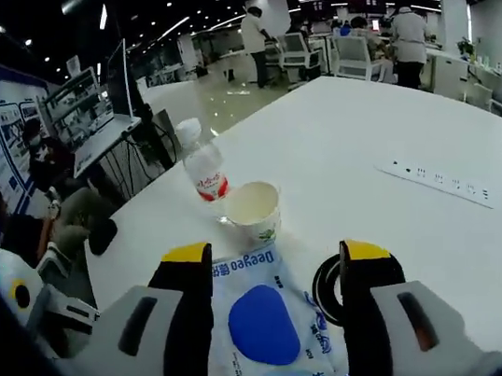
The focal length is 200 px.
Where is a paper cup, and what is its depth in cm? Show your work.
Location: (251, 203)
Opposite edges: (250, 183), (254, 239)
Size in pixels = sqrt((254 - 250)^2 + (239 - 183)^2) = 56 px
Real size: about 7.4 cm
Distance from the camera = focal length * real size / size in pixels = 200 * 7.4 / 56 = 26.4 cm
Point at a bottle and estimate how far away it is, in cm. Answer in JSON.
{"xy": [202, 160], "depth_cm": 24.0}
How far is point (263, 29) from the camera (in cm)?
279.7
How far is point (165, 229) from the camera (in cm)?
31.7
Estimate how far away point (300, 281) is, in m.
0.209
